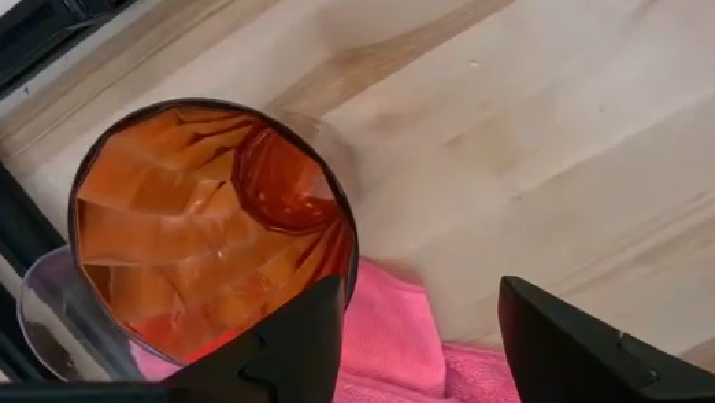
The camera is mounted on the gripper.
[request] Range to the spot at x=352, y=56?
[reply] 9.1 inches
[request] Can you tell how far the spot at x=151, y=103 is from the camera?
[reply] 10.0 inches
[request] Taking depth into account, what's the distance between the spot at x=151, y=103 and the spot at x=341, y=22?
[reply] 4.5 inches
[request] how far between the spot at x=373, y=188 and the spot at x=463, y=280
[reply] 2.9 inches
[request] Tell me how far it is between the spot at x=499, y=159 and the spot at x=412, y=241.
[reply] 2.6 inches
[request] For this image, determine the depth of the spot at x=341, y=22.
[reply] 9.0 inches
